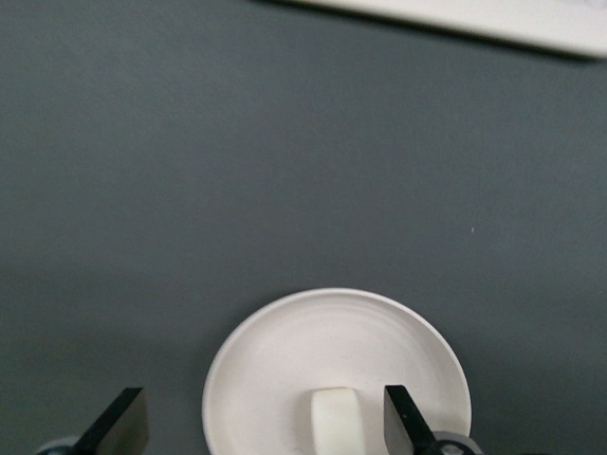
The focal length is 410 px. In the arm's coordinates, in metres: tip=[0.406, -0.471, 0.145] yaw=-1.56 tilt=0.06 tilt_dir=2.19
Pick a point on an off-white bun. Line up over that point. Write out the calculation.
Off-white bun: at (336, 430)
Going straight down, the gripper lands at: (289, 318)
Offset right in the picture ≈ 0.034 m
Offset up in the picture ≈ -0.085 m
Picture right, in the arm's axes = (cos(yaw), sin(yaw)) = (cos(-1.56), sin(-1.56)) = (0.011, -1.000)
Picture up, in the arm's axes = (-sin(yaw), cos(yaw)) = (1.000, 0.011)
Move = offset right × picture right + offset up × picture up = 0.034 × (0.011, -1.000) + (-0.085) × (1.000, 0.011) = (-0.085, -0.035) m
New position = tip + move = (0.406, -0.471) + (-0.085, -0.035) = (0.321, -0.506) m
Length of the move = √((-0.085)² + (-0.035)²) = 0.092 m
Lined up to begin with (within 0.02 m)? 0.092 ≥ 0.02, so no
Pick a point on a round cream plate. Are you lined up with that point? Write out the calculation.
Round cream plate: at (269, 339)
Going straight down, the gripper lands at: (289, 318)
Offset right in the picture ≈ -0.016 m
Offset up in the picture ≈ -0.017 m
Picture right, in the arm's axes = (cos(yaw), sin(yaw)) = (cos(-1.56), sin(-1.56)) = (0.011, -1.000)
Picture up, in the arm's axes = (-sin(yaw), cos(yaw)) = (1.000, 0.011)
Move = offset right × picture right + offset up × picture up = -0.016 × (0.011, -1.000) + (-0.017) × (1.000, 0.011) = (-0.017, 0.016) m
New position = tip + move = (0.406, -0.471) + (-0.017, 0.016) = (0.389, -0.455) m
Length of the move = √((-0.017)² + 0.016²) = 0.023 m
Lined up (within 0.02 m)? 0.023 ≥ 0.02, so no
